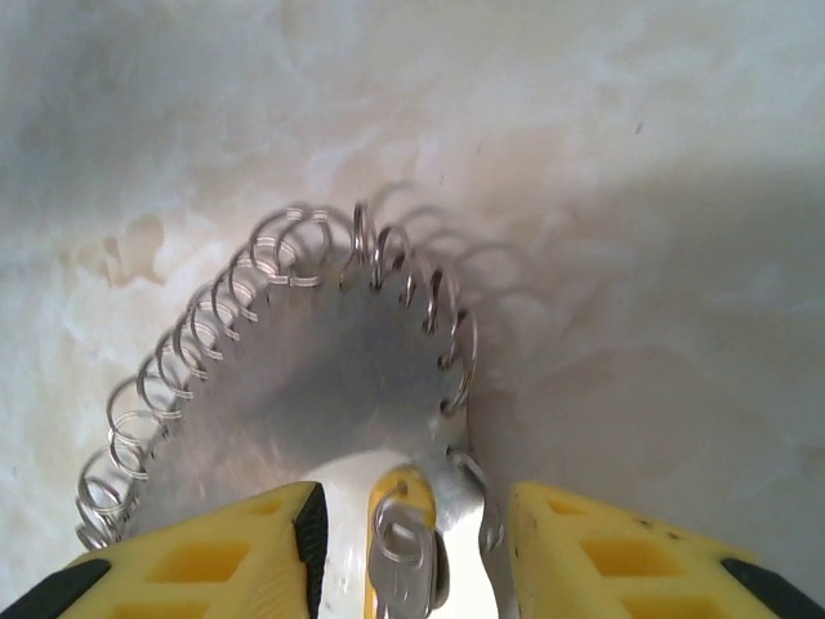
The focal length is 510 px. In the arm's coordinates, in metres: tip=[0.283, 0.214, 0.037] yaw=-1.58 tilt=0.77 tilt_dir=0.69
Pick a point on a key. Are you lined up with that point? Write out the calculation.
Key: at (405, 552)
Going straight down, the gripper lands at: (477, 479)
Gap right in the image: about -0.017 m
Gap up in the image: about -0.018 m
Image right, in the arm's axes = (cos(yaw), sin(yaw)) = (cos(-1.58), sin(-1.58)) = (-0.009, -1.000)
Image up, in the arm's axes = (-sin(yaw), cos(yaw)) = (1.000, -0.009)
Move = gap right * image right + gap up * image up = -0.017 * (-0.009, -1.000) + (-0.018) * (1.000, -0.009) = (-0.018, 0.017) m
Target = tip + move = (0.283, 0.214) + (-0.018, 0.017) = (0.265, 0.231) m
Distance to move = sqrt((-0.018)^2 + 0.017^2) = 0.025 m
Lined up (within 0.02 m)? 0.025 >= 0.02, so no
